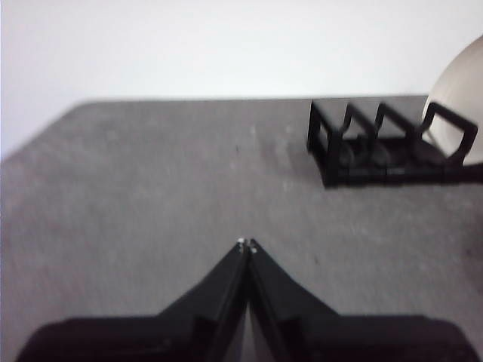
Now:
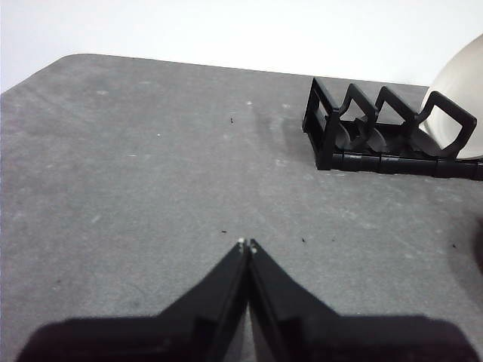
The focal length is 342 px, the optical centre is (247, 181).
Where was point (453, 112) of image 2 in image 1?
[454, 120]
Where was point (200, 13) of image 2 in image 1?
[199, 52]
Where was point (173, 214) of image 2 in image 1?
[186, 245]
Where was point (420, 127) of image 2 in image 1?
[423, 137]
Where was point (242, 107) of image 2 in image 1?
[247, 136]
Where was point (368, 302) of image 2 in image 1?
hidden
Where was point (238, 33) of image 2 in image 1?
[236, 67]
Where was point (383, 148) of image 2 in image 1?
[387, 163]
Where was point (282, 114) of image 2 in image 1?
[286, 138]
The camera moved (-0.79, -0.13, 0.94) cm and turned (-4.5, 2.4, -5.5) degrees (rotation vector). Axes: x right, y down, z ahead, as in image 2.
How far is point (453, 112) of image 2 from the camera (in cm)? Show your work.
In image 1: (454, 120)
Lens distortion: small
Without the rotation = (454, 120) rotated by (4.5, -2.4, 5.5) degrees = (444, 113)
Parallax in x = 444 - 453 = -9 px, too small to triangulate
Depth by eye ≈ 43.6 cm
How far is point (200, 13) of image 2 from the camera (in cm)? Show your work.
In image 1: (199, 52)
Lens distortion: small
Without the rotation = (199, 52) rotated by (4.5, -2.4, 5.5) degrees = (197, 14)
Parallax in x = 197 - 200 = -3 px, too small to triangulate
Depth by eye ≈ 67.1 cm
